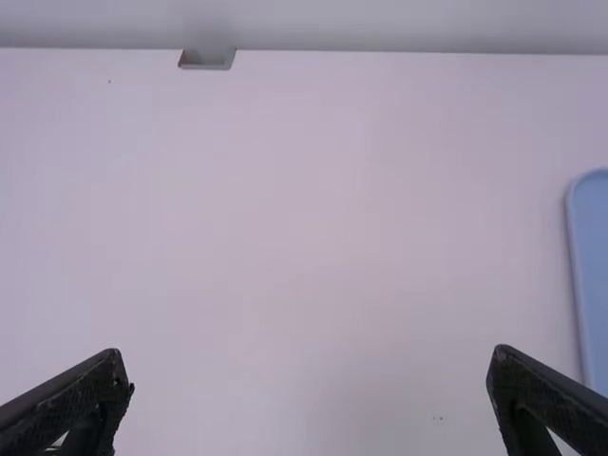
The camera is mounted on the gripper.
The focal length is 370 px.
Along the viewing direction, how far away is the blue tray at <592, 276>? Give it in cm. 27.8 centimetres
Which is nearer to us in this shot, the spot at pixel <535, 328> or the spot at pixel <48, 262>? The spot at pixel <535, 328>
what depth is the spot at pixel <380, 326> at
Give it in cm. 28.5 centimetres
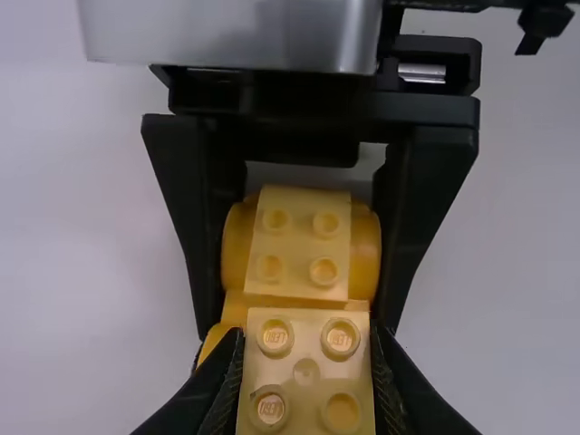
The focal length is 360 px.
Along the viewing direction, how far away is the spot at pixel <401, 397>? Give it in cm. 6.0 centimetres
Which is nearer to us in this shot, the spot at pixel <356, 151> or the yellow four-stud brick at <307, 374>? The yellow four-stud brick at <307, 374>
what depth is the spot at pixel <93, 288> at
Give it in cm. 14.5 centimetres
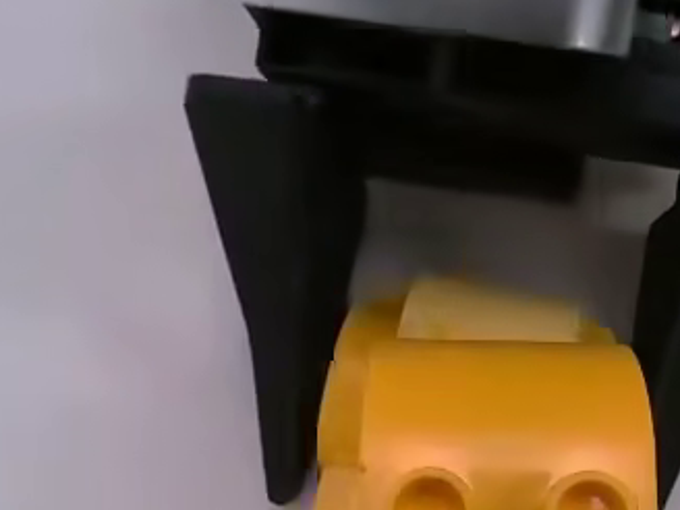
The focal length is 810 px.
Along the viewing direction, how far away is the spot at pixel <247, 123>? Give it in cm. 13.8 centimetres
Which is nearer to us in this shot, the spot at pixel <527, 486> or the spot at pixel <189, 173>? The spot at pixel <527, 486>
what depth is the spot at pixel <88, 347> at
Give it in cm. 19.2 centimetres
